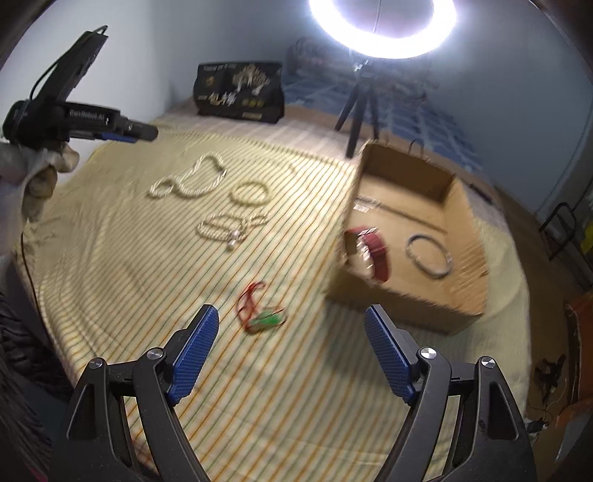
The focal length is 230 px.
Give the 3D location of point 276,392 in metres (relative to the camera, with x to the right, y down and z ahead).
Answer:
(-0.013, 0.125, 0.166)

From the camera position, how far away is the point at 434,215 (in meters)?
0.312

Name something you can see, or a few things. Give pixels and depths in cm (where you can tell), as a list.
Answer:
- red watch (374,252): 18.8 cm
- rope necklace (192,178)
- green charm (266,320): 20.7 cm
- cardboard box (393,300): 17.7 cm
- grey bangle (428,254)

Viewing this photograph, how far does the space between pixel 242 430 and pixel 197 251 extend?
0.635ft

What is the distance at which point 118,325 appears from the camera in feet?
0.595

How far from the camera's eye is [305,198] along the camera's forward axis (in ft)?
1.033

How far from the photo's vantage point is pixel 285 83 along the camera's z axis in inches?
33.50

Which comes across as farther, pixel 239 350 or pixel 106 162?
pixel 106 162

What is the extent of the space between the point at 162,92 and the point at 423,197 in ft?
2.351

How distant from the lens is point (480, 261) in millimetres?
199

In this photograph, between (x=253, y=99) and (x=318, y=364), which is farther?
(x=253, y=99)

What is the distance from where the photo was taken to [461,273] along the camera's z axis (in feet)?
0.741

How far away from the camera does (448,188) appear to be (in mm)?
314

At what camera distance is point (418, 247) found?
27.1 cm

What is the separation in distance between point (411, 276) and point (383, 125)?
571 millimetres

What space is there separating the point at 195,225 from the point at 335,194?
0.201 meters

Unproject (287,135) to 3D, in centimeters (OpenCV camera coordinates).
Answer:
(-0.8, -23.3, 43.9)

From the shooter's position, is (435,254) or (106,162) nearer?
(435,254)
